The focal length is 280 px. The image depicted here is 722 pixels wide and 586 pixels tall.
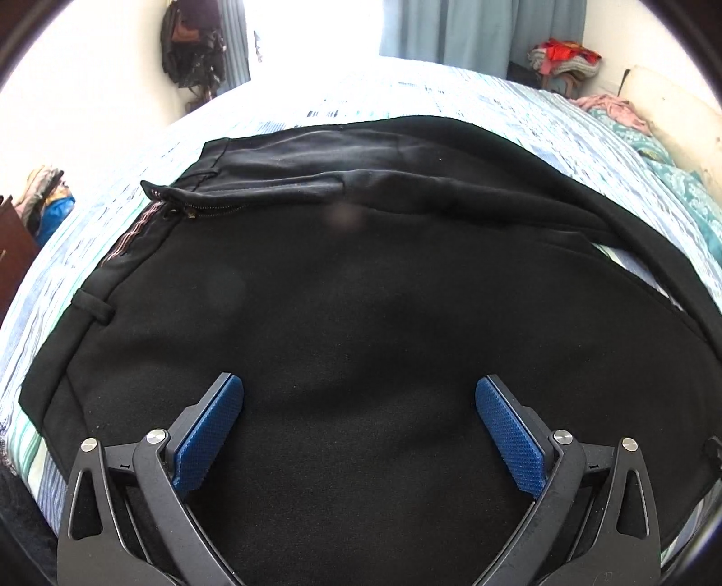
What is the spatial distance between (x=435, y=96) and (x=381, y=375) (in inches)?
24.09

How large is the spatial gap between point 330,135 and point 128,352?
0.27m

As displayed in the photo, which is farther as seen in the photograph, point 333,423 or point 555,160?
point 555,160

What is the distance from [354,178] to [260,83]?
76.7cm

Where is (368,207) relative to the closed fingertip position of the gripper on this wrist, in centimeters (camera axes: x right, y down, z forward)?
(0.6, -8.7, 2.2)

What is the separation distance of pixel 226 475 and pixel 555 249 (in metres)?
0.21

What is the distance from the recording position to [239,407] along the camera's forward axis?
0.10 m

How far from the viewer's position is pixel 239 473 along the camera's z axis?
80mm

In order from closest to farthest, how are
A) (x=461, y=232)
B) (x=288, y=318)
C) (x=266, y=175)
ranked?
(x=288, y=318), (x=461, y=232), (x=266, y=175)

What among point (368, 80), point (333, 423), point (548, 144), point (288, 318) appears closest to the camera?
point (333, 423)

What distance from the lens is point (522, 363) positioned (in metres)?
0.10

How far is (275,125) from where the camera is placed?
0.32m

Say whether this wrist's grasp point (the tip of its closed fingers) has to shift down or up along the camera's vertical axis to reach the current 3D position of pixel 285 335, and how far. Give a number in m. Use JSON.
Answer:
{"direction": "up", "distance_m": 0.020}

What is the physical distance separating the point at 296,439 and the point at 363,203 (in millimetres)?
125

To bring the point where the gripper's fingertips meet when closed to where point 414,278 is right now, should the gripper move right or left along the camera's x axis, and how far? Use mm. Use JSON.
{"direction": "right", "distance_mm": 27}

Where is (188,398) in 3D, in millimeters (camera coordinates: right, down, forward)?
(-70, 41, 95)

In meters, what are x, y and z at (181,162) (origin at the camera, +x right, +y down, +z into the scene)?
(-0.221, -0.172, 0.268)

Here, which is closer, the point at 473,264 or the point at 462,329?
the point at 462,329

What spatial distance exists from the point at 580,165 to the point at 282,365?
536 millimetres

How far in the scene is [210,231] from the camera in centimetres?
15.0

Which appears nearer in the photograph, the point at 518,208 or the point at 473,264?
the point at 473,264

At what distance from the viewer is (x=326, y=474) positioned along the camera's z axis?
83 mm

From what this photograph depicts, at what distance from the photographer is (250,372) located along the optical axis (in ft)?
0.34

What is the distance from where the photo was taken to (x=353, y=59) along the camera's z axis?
0.97 metres

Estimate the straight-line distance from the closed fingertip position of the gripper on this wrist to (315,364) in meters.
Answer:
0.03

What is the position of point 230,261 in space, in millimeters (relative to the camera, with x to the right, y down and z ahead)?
(-66, -20, 134)

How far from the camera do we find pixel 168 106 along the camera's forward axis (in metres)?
1.39
